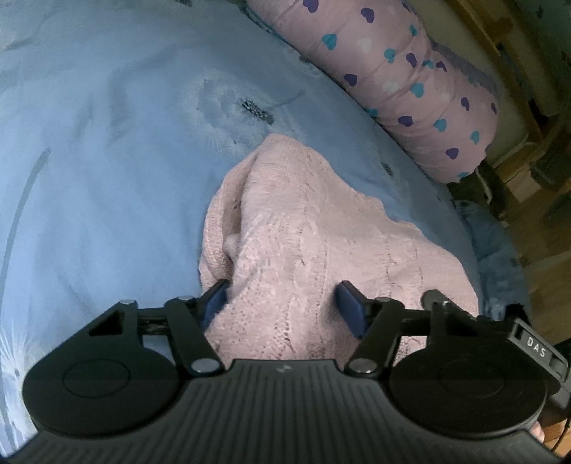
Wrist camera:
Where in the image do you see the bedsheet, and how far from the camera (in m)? (106, 178), 0.144 meters
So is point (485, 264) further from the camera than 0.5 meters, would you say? Yes
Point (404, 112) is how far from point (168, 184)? Around 0.652 meters
